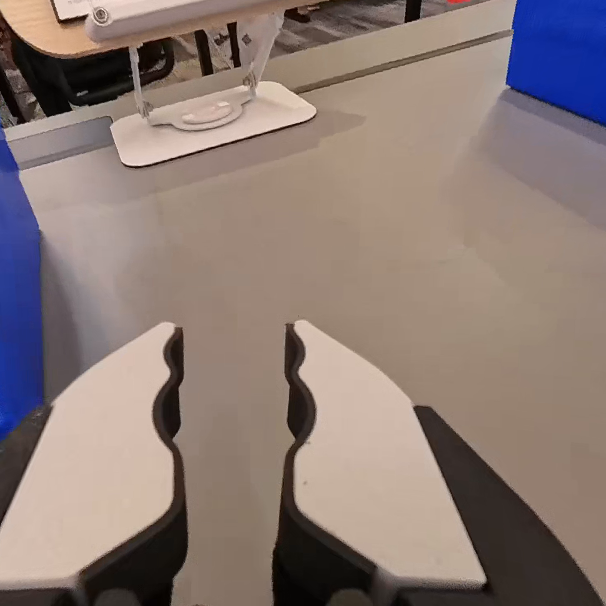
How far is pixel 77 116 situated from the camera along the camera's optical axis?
0.626 m

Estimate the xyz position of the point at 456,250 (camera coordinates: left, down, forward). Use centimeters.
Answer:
(-9.8, -3.1, 32.8)

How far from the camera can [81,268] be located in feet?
1.112

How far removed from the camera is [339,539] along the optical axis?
64 mm

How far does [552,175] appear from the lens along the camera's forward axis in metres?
0.396

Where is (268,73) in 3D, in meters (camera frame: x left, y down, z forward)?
(0.060, -0.316, 0.683)

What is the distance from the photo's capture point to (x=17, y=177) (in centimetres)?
34.3

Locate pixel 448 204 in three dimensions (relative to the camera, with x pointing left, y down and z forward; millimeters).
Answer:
(-105, -69, 374)

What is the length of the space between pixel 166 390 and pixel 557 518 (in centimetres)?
17.2

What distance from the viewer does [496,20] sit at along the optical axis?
0.759m

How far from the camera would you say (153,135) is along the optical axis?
53.2 centimetres

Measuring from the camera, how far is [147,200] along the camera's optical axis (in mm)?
419

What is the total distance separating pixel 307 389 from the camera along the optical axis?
9.7 centimetres
